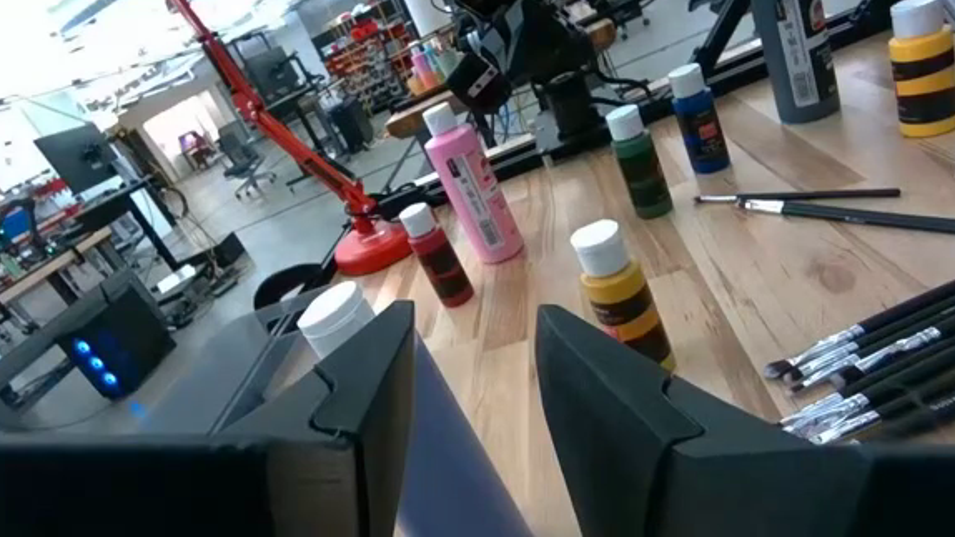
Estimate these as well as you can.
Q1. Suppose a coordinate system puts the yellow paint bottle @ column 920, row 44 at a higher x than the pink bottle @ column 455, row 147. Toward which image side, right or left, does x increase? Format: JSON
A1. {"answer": "right"}

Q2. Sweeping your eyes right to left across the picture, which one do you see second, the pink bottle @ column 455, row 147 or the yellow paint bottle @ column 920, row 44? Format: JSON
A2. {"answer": "the pink bottle"}

